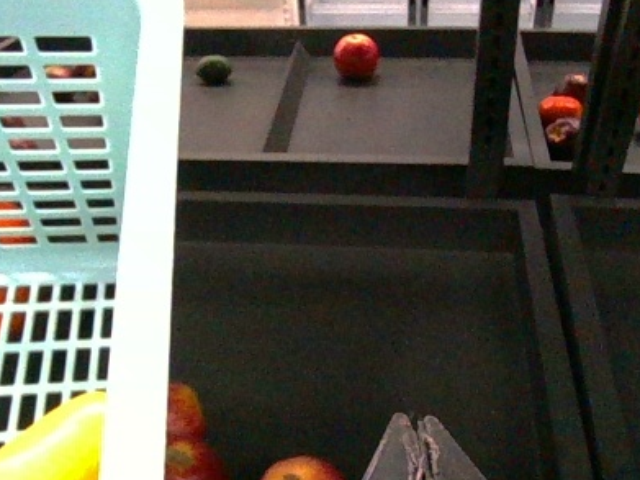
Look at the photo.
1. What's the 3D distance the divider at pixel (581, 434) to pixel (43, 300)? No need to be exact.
44 cm
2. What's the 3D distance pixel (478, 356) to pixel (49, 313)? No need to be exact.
45 cm
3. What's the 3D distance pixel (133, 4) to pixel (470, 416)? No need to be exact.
48 cm
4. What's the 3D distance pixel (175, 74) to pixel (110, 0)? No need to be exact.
6 cm
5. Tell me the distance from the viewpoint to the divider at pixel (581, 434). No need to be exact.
55 cm
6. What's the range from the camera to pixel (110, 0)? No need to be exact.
30 cm
